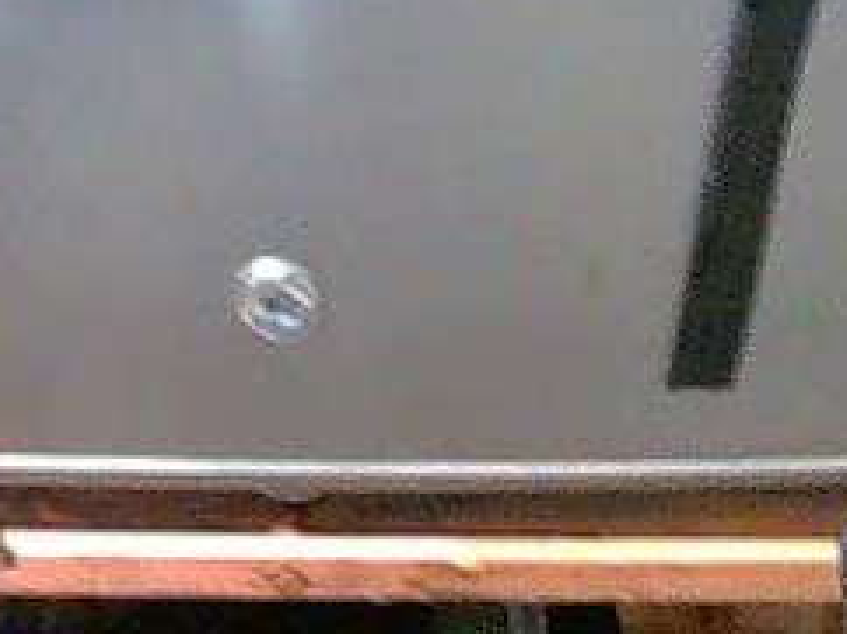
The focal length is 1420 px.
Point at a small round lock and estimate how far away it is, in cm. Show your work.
Location: (278, 292)
Edge pixels: (235, 280), (314, 319)
Apparent size = sqrt((314 - 235)**2 + (319 - 280)**2) = 88 px
True size ~ 2.0 cm
Depth = focal length * true size / apparent size = 1420 * 2.0 / 88 = 32.3 cm
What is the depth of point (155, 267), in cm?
32.4
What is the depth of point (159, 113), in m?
0.306
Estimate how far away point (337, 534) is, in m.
0.354
